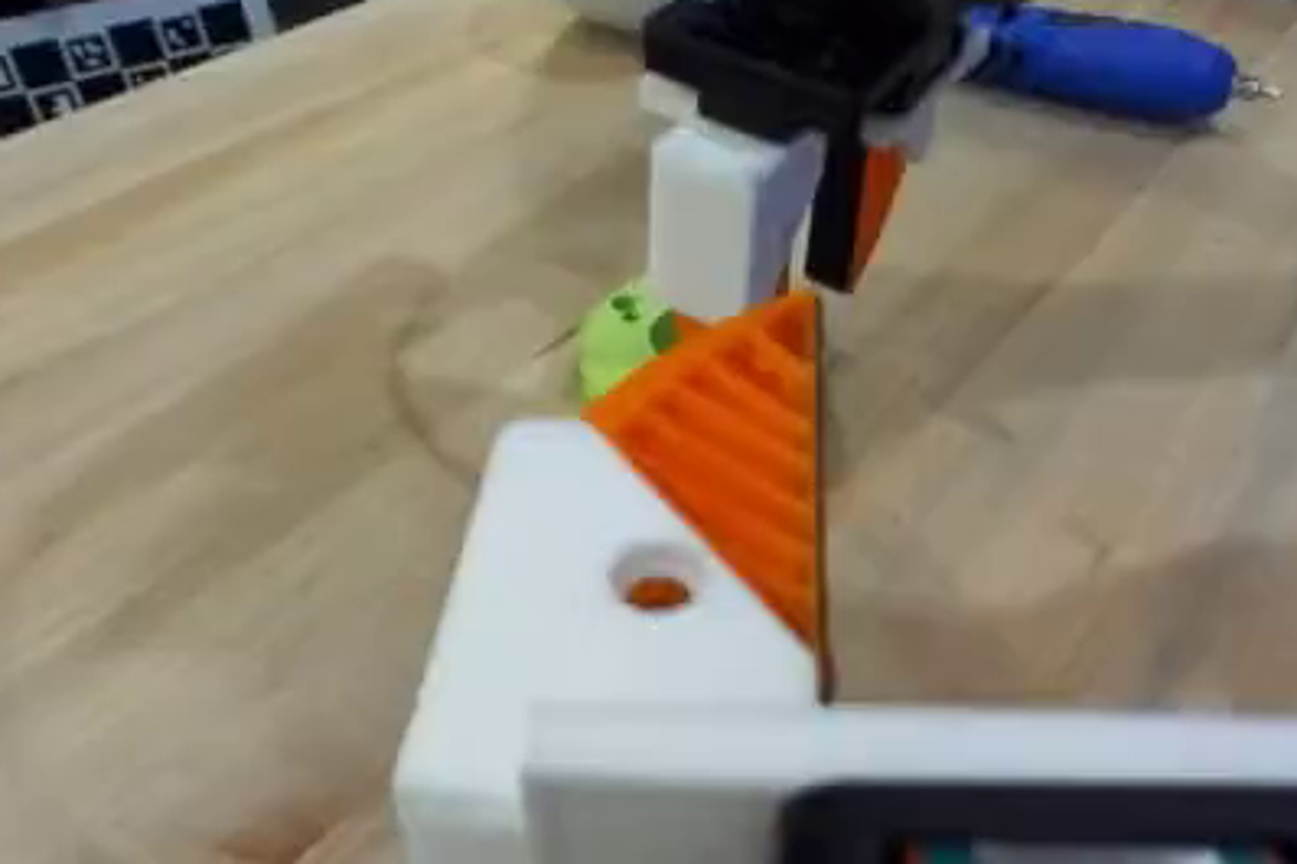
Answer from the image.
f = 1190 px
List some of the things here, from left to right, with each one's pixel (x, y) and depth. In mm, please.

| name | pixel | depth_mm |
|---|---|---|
| green toy | [630, 327] | 428 |
| blue screwdriver | [1148, 73] | 586 |

